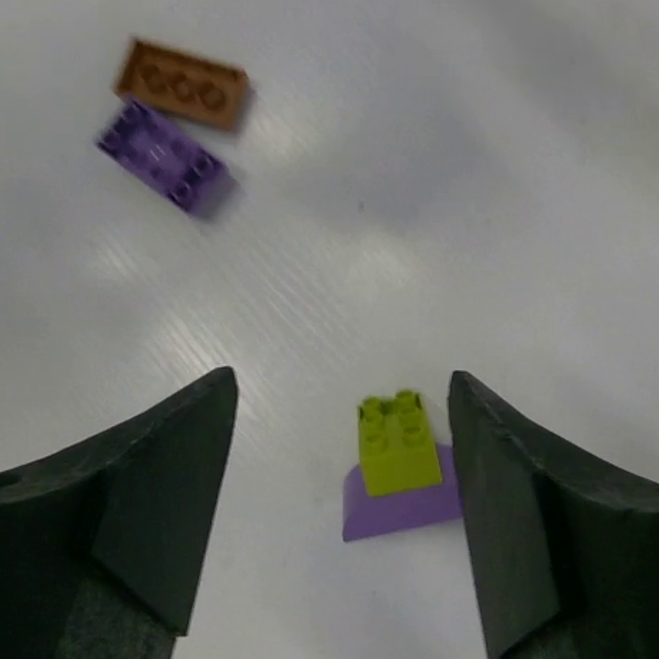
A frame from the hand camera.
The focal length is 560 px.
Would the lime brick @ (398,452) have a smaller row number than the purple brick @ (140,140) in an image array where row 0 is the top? no
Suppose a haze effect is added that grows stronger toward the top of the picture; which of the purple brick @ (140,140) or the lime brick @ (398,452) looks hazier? the purple brick
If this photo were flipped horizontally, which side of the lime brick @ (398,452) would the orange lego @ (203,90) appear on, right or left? right
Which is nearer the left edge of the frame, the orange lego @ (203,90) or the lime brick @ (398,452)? the orange lego
